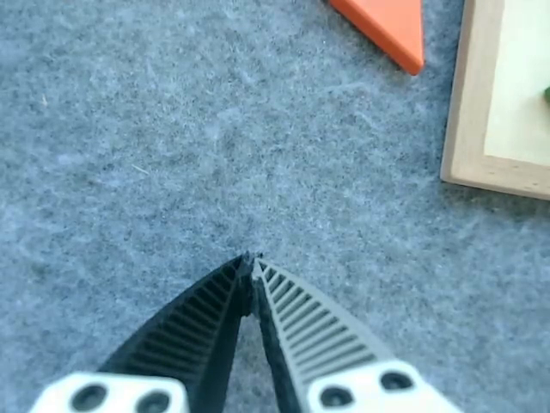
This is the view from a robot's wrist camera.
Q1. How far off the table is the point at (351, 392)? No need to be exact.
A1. 6 cm

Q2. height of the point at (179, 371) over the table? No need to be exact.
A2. 5 cm

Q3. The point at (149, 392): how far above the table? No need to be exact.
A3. 6 cm

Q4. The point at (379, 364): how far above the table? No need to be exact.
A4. 5 cm

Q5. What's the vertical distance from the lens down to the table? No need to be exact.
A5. 13 cm

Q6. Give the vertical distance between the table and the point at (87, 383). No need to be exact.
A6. 6 cm

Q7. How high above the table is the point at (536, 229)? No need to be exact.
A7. 0 cm

